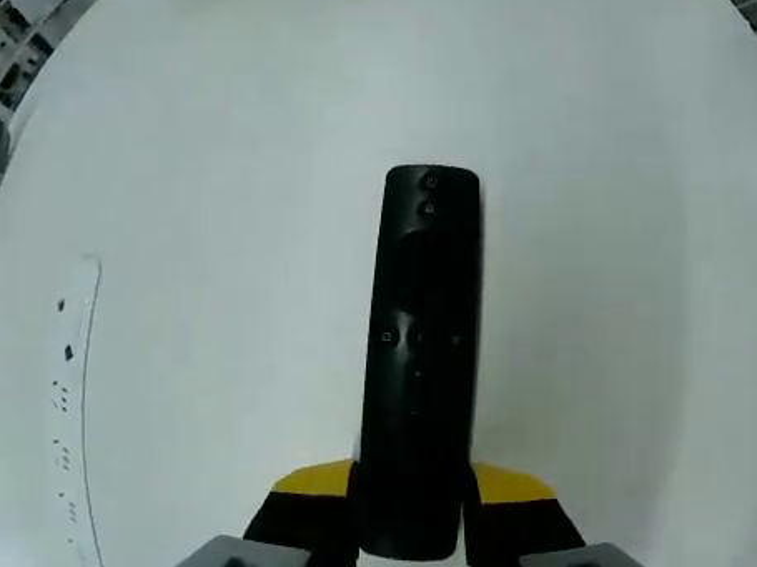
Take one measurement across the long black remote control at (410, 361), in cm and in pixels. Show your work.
True size ≈ 3.5 cm
Opposite edges: (368, 357), (474, 368)
Apparent size = sqrt((474 - 368)^2 + (368 - 357)^2) = 107 px
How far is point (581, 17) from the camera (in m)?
0.178
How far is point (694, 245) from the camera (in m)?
0.142
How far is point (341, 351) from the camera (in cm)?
13.9
